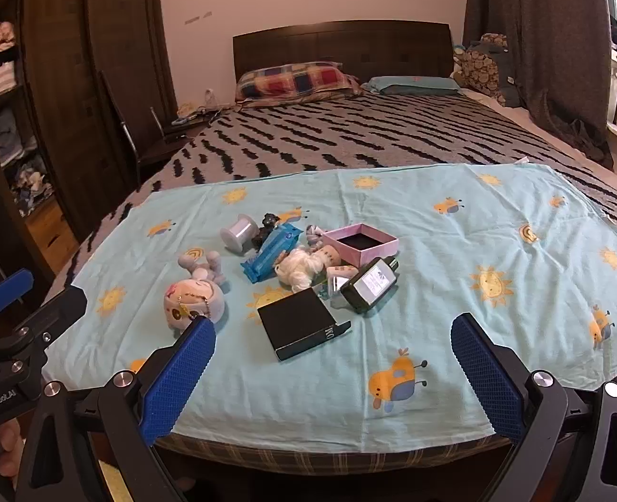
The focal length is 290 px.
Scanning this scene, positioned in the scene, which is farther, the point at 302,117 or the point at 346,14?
the point at 346,14

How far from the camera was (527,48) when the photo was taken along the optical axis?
0.825m

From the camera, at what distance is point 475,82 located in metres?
1.369

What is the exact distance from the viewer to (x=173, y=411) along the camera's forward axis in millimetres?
75

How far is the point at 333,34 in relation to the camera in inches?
59.55

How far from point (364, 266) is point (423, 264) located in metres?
0.091

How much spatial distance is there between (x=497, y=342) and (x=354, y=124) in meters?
0.915

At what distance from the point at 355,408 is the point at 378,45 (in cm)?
199.7

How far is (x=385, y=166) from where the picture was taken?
0.657m

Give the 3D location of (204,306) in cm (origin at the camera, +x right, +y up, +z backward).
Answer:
(-12.2, -6.5, -32.3)

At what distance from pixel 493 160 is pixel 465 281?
520mm

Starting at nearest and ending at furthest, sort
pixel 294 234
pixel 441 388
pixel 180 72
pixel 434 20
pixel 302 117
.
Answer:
pixel 441 388 < pixel 294 234 < pixel 302 117 < pixel 434 20 < pixel 180 72

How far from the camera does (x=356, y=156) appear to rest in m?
0.726

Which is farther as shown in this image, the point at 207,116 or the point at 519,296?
the point at 207,116

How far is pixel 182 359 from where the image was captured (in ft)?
0.287

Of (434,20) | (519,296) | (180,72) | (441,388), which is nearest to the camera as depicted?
(441,388)

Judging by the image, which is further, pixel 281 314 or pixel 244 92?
pixel 244 92

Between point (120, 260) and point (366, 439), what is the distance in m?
0.524

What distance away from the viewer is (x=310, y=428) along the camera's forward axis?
25.3 centimetres

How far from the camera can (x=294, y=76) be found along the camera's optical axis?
138.7 centimetres

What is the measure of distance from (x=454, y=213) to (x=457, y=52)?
69.22 inches

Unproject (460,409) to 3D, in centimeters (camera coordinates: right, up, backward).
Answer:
(14.7, -16.0, -23.1)

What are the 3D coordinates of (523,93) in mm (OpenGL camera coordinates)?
(1096, 806, -1036)
